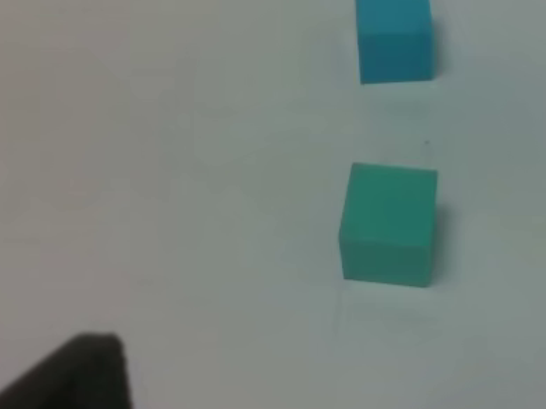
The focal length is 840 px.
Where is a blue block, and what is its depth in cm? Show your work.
Pixel: (395, 41)
Edge pixels: (358, 32), (432, 28)
Apparent size = sqrt((432 - 358)^2 + (32 - 28)^2) = 74 px
True size: about 3.8 cm
Depth = focal length * true size / apparent size = 840 * 3.8 / 74 = 43.1 cm
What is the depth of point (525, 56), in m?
0.477
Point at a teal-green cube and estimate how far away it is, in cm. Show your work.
Pixel: (387, 232)
Edge pixels: (383, 282), (393, 168)
Apparent size = sqrt((393 - 383)^2 + (282 - 168)^2) = 114 px
True size: about 5.2 cm
Depth = focal length * true size / apparent size = 840 * 5.2 / 114 = 38.3 cm
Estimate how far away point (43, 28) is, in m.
0.499
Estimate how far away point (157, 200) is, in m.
0.419
